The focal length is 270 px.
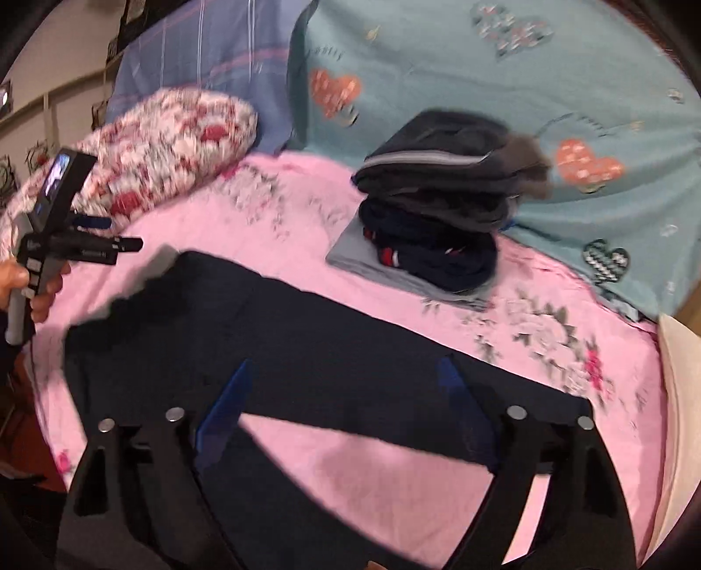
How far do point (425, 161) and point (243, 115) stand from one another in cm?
55.8

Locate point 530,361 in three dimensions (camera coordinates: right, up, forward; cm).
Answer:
(25.1, -10.1, 29.8)

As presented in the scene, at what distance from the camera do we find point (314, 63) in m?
0.476

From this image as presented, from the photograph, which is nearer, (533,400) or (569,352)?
(533,400)

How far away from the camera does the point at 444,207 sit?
28.2 centimetres

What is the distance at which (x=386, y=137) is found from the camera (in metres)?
0.523

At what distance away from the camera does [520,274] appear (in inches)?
16.08

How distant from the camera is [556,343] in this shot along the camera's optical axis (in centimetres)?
31.5

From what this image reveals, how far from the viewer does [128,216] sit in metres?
0.409

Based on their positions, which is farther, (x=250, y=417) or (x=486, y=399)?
(x=250, y=417)

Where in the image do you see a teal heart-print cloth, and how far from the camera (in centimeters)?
(526, 88), 31.3 centimeters

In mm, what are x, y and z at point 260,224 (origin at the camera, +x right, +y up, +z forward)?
(-151, 110, 455)

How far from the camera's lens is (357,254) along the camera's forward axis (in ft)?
1.281

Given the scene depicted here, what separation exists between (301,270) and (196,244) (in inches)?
7.74

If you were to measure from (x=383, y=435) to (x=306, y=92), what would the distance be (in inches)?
28.07

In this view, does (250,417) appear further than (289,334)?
No

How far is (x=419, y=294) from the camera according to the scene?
1.198 feet

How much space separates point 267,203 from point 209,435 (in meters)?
0.503

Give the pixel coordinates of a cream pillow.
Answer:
(679, 417)

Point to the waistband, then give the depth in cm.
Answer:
(154,263), 34.0 cm
